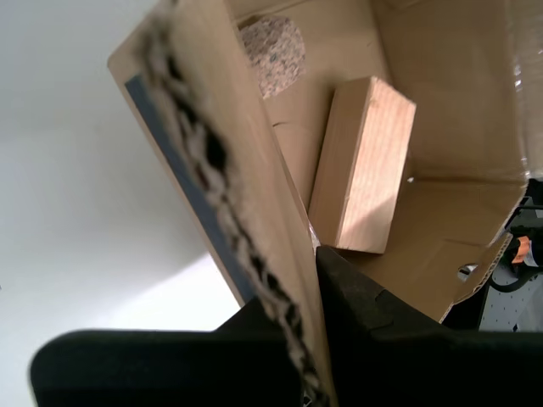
Q: Find the distance between the surface at <383, 296> and the surface at <479, 151>. Give it in m. Roughly is fine.
A: 0.27
Q: I need to know which is nearer the camera, the surface at <371, 320> or the surface at <324, 266>.
A: surface at <371, 320>
Q: Compute the depth of the surface at <479, 151> in camera coordinates. Give it in m. Roughly is fine.
A: 0.28
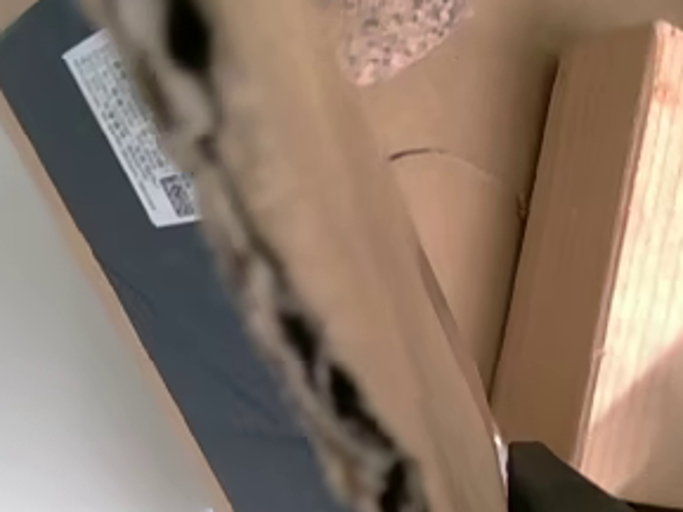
Q: Find the distance between the surface at <644, 173> and the surface at <480, 57>. Give it in m. Roughly is fine.
A: 0.05
Q: I need to know which is nearer the camera, the surface at <126, 470> or the surface at <480, 57>.
A: surface at <126, 470>
Q: Compute the depth of the surface at <662, 475> in camera coordinates. Give it in m. Roughly is fine.
A: 0.24
